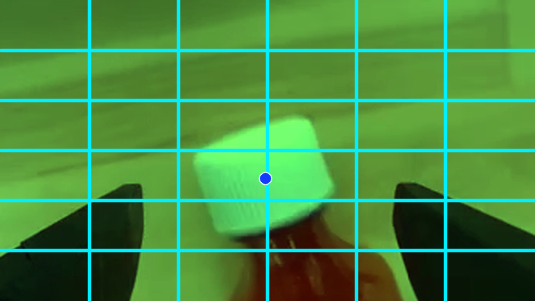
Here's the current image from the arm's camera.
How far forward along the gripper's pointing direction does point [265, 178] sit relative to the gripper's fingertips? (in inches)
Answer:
0.3
